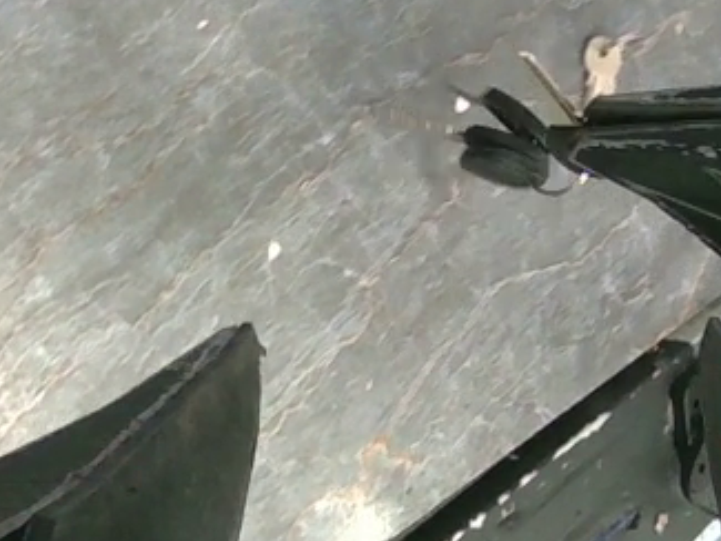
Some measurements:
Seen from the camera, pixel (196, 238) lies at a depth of 29.5 cm.
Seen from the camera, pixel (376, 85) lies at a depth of 33.1 cm.
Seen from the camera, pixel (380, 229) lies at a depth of 34.2 cm.
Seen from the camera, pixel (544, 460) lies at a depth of 42.5 cm.
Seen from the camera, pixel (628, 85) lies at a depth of 42.9 cm.
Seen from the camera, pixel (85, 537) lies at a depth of 8.9 cm.
